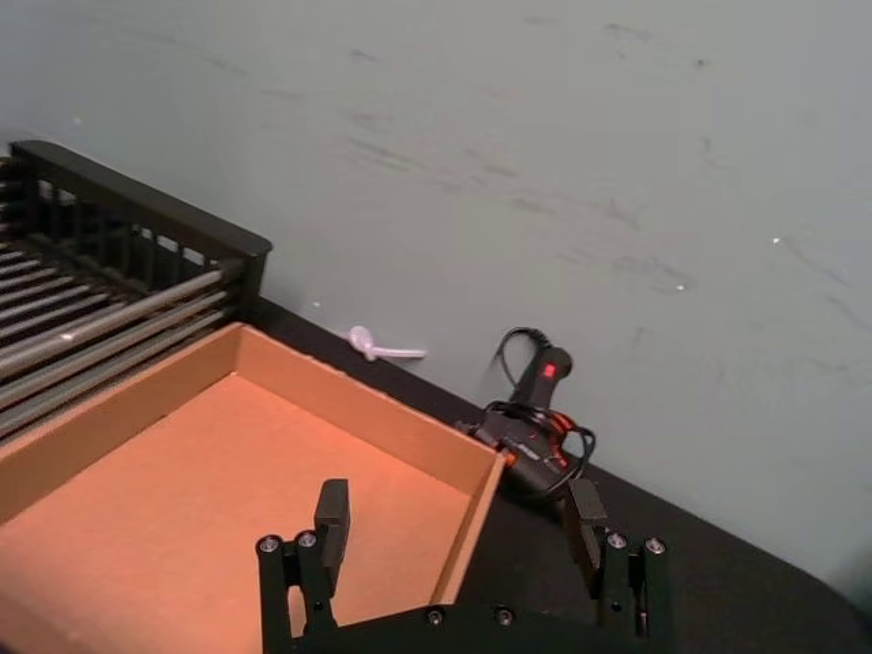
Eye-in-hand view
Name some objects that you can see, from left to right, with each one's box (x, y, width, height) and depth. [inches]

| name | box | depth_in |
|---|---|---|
| black dish rack | [0, 140, 271, 300] | 15.8 |
| orange cardboard box | [0, 324, 503, 330] | 10.2 |
| black heat gun | [469, 327, 126, 177] | 14.1 |

